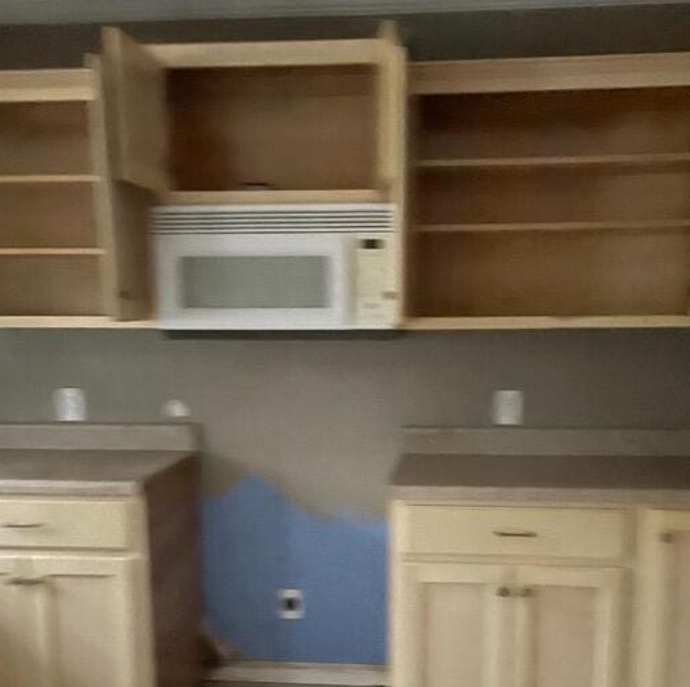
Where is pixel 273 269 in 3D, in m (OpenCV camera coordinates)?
(-0.21, -0.22, 2.33)

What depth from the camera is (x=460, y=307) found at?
2.53 meters

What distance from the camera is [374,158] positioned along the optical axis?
250 centimetres

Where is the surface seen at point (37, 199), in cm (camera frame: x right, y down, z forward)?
(-104, -49, 261)

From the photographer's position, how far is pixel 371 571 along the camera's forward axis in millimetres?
2683

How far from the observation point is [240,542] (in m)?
2.71

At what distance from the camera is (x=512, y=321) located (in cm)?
228

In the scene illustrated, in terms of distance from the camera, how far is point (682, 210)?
243 centimetres

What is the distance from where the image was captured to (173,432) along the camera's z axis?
2669 millimetres

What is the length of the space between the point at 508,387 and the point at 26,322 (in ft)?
5.16

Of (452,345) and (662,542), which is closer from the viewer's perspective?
(662,542)

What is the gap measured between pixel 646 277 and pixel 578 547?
0.91m

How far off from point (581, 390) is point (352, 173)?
1.04m

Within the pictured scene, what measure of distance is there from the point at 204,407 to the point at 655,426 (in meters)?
1.53

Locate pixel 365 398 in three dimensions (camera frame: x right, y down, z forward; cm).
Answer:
(7, 19, 262)

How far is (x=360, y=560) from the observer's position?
2685 millimetres

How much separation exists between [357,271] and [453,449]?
0.73 m

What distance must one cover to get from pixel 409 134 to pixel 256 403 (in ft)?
3.43

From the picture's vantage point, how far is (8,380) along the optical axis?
273 centimetres

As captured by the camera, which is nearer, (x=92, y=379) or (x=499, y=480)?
(x=499, y=480)
